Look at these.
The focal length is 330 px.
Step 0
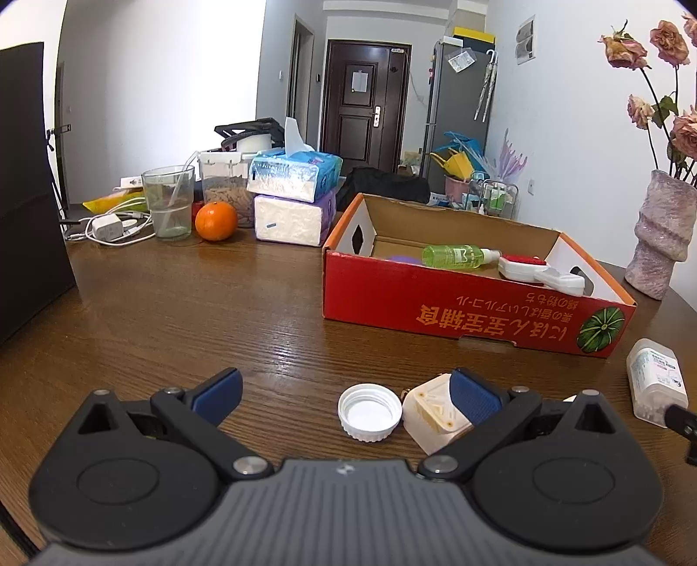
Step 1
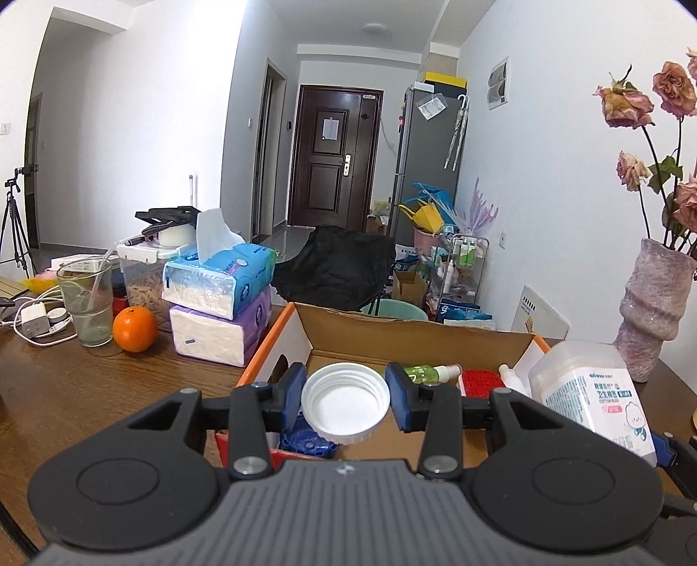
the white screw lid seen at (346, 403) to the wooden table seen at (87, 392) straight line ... 0.325 metres
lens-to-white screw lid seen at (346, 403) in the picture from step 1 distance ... 0.136 metres
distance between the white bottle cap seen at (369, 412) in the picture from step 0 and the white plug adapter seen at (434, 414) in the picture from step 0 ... 0.045 metres
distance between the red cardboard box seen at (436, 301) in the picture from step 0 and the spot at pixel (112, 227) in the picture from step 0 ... 0.492 metres
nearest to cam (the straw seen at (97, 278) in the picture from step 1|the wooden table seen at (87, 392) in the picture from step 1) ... the wooden table
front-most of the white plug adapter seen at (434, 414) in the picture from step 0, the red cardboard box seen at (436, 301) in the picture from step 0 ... the white plug adapter
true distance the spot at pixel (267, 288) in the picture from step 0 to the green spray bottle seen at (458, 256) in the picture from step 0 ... 0.239 metres
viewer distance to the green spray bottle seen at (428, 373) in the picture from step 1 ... 0.353 metres
